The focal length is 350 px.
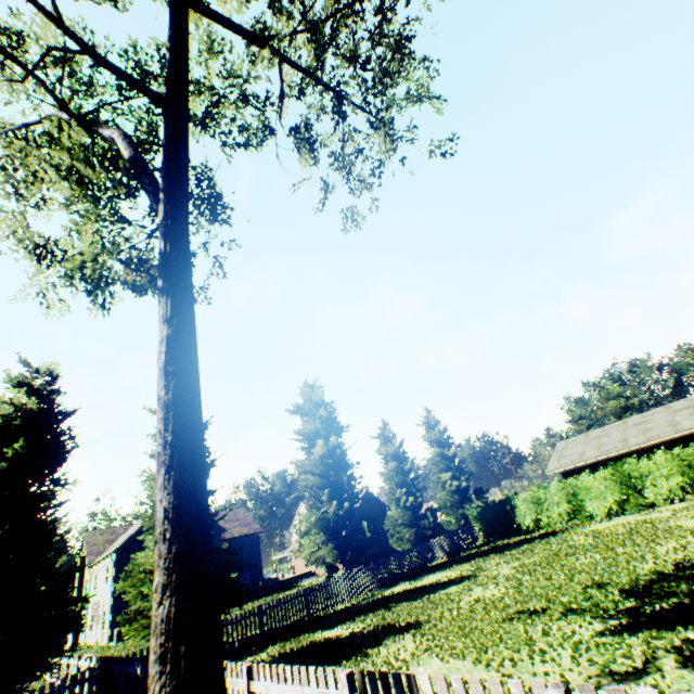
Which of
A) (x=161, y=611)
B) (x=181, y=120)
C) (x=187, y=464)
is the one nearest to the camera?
(x=161, y=611)

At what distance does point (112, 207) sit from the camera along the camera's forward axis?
8.98 meters

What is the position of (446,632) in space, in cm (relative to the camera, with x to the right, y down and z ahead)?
(261, 753, 914)

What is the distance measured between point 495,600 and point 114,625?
35.0m

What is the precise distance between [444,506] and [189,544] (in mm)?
32798

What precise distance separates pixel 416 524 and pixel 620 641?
70.8 ft

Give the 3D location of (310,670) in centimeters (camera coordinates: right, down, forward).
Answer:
(-47, 415, 445)

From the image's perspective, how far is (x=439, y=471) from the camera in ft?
109

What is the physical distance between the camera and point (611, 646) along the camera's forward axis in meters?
6.27

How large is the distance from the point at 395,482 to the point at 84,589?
1576 inches

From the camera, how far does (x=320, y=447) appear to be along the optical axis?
23.0m

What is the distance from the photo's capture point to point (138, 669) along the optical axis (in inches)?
350

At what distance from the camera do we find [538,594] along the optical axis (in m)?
9.98

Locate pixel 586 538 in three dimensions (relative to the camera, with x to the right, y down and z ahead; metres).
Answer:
(11.79, 9.44, 17.11)

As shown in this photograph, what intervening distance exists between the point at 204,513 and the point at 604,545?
16929 mm

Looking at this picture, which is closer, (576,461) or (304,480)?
(304,480)

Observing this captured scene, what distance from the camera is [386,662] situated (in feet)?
27.5

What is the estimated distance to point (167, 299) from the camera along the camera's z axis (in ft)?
17.7

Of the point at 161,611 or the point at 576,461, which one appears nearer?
the point at 161,611

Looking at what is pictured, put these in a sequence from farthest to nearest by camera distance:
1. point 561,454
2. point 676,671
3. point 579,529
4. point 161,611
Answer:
point 561,454, point 579,529, point 676,671, point 161,611

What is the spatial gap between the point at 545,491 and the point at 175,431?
27868 mm

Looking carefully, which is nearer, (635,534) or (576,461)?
(635,534)

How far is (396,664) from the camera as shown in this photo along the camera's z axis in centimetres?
815
